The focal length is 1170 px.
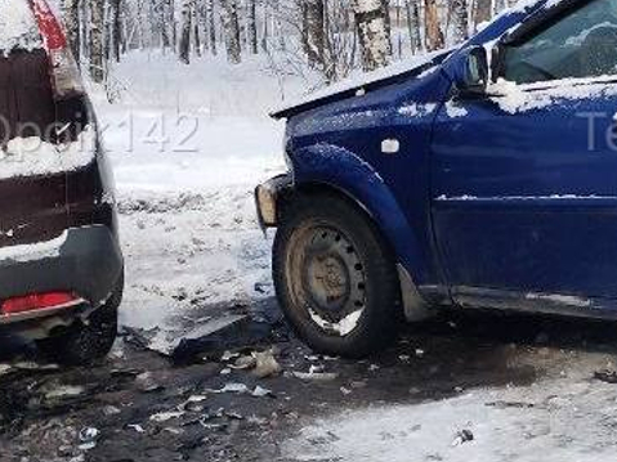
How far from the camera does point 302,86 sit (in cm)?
2633

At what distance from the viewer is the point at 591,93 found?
405 cm

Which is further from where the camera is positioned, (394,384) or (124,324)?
(124,324)

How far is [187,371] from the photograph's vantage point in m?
4.92

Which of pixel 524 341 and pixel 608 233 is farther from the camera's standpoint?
pixel 524 341

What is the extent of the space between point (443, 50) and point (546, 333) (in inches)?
51.2

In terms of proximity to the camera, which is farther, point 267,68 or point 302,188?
point 267,68

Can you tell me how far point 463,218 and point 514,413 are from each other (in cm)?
81

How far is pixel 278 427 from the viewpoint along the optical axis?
13.6ft

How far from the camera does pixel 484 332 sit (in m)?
5.09

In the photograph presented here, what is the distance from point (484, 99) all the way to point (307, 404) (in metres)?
1.31

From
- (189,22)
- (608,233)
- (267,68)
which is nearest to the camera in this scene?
(608,233)

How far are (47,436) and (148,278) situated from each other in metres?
2.55

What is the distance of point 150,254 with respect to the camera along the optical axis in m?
7.38

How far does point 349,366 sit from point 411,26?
3021 centimetres

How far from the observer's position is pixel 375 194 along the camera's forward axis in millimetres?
4714

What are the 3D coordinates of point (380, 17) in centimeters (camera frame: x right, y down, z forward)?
(72, -213, 1158)

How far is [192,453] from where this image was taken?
156 inches

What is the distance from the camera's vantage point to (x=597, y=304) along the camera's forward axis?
13.5 ft

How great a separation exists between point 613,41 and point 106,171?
195 centimetres

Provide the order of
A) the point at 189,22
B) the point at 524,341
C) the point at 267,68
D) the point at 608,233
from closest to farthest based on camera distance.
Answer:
the point at 608,233
the point at 524,341
the point at 267,68
the point at 189,22

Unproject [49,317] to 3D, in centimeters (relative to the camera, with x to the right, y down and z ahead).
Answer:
(-91, 30, 426)

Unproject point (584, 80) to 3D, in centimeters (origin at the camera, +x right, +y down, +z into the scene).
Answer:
(98, -54, 411)
